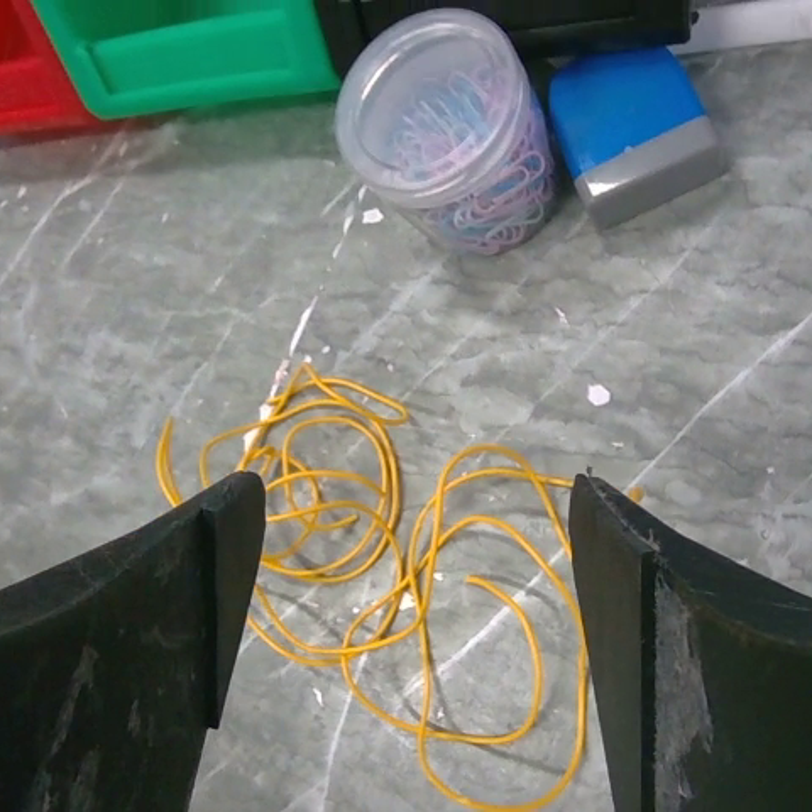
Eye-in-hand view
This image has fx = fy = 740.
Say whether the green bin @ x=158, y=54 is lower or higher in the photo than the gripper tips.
Higher.
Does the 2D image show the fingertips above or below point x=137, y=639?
Above.
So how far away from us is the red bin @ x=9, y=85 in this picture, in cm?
31.7 cm.
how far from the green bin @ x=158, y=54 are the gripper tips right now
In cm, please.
22.6 cm.
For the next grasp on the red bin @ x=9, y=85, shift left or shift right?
Left.
